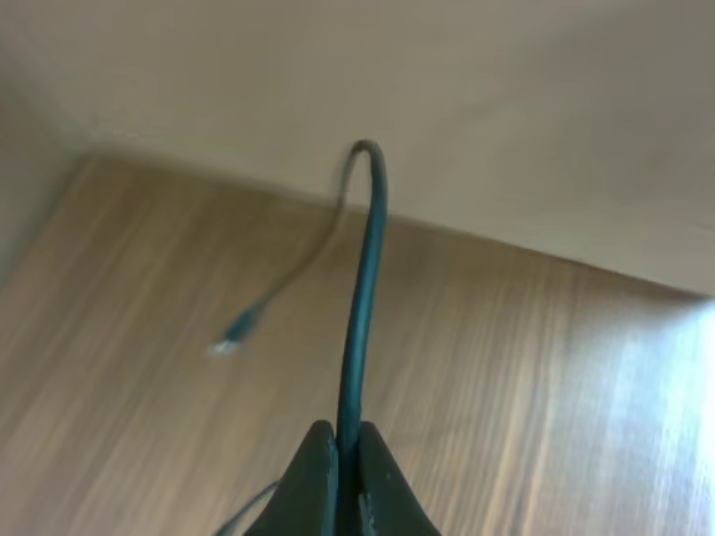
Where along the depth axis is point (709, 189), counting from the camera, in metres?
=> Its depth is about 0.36 metres.
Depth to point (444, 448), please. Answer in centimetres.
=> Looks like 46 centimetres.
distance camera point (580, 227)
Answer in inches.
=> The camera is 18 inches from point (580, 227).
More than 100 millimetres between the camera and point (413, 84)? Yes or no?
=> Yes
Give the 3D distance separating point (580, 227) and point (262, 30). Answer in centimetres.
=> approx 33 centimetres
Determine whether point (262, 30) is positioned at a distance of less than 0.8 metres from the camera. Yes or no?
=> Yes
